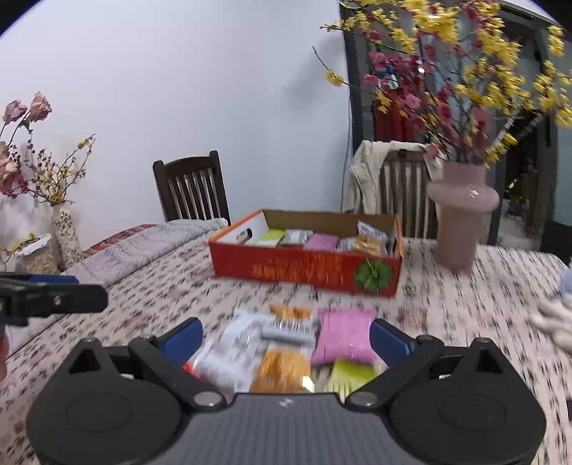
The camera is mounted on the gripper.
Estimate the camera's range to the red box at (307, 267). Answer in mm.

405 millimeters.

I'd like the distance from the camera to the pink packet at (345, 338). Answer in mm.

281 millimeters.

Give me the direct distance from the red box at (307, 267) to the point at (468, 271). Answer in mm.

314 millimeters.

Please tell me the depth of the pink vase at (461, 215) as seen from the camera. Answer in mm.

392 millimeters.

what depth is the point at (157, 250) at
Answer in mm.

588 millimeters.

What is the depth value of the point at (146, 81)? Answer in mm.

783 millimeters.

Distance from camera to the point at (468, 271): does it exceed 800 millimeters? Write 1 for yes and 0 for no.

0

